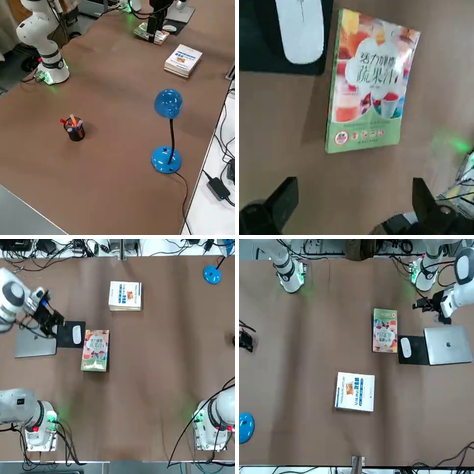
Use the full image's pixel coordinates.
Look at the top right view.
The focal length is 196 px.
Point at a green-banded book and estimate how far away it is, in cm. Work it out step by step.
Position in the image: (368, 84)
Edge pixels: (364, 148), (380, 19)
Size in pixels = √((380 − 364)² + (148 − 19)²) = 130 px
True size ≈ 24.3 cm
Depth = focal length × true size ÷ size in pixels = 196 × 24.3 ÷ 130 = 36.6 cm
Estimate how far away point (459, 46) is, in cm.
50.8
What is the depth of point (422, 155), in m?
0.633
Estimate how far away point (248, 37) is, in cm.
24.1
